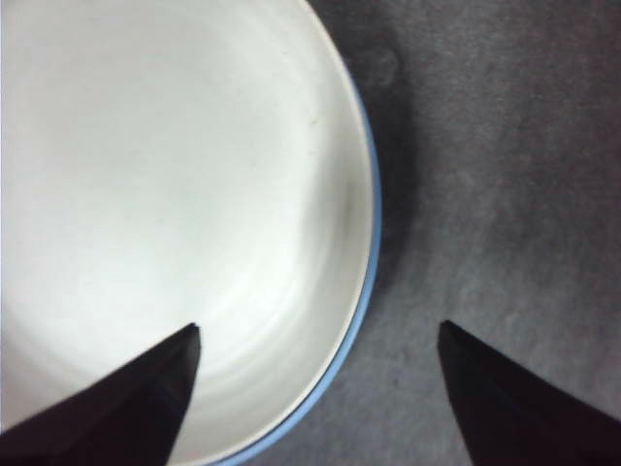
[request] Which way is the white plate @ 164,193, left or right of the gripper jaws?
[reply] Relative to the end effector, the white plate @ 164,193 falls on the left.
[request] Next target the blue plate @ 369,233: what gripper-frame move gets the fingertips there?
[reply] Measured from the fingertips in the gripper frame, the blue plate @ 369,233 lies 1.6 centimetres right, 2.0 centimetres up and 3.0 centimetres forward.
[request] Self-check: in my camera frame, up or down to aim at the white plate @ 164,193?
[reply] Going by the hand-eye camera, the hand must shift toward the white plate @ 164,193 up.
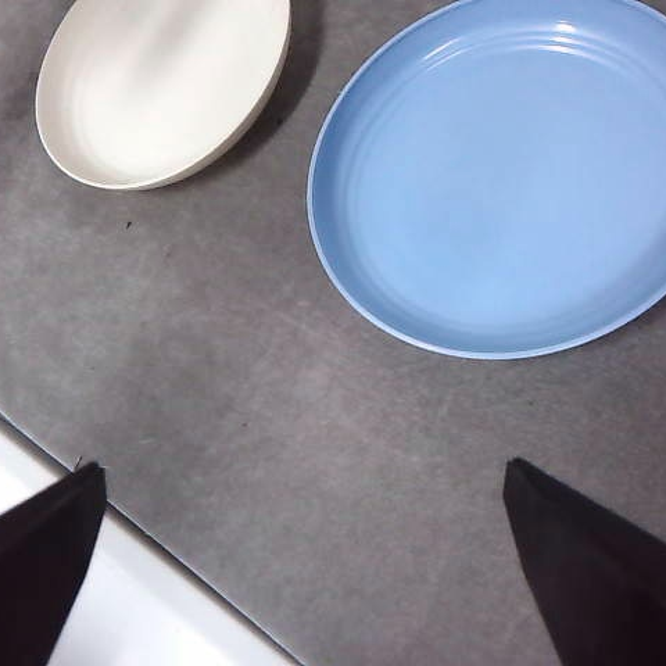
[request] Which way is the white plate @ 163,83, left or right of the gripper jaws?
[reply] Relative to the end effector, the white plate @ 163,83 falls on the left.
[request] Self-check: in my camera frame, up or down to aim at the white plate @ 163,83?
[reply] Going by the hand-eye camera, the hand must shift toward the white plate @ 163,83 up.
